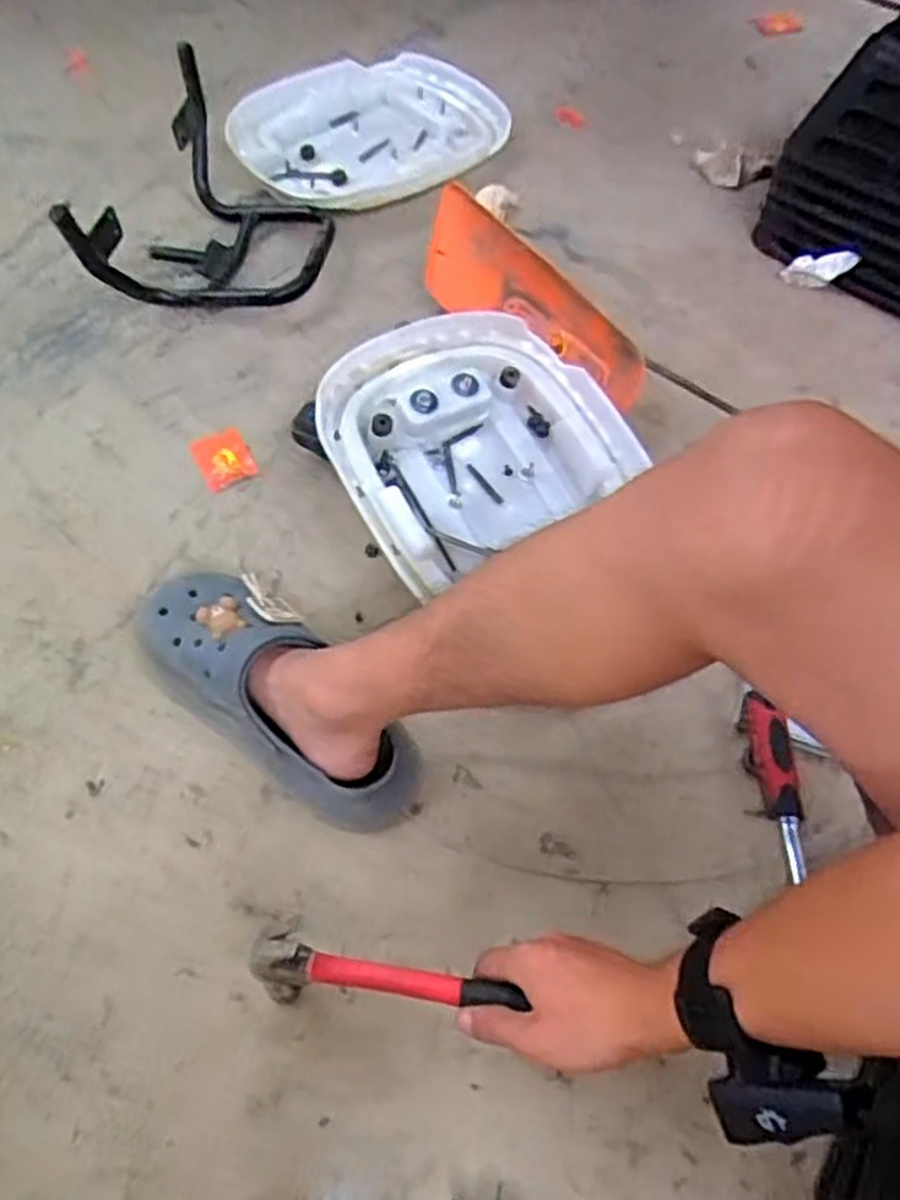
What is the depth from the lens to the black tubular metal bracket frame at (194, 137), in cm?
90.7
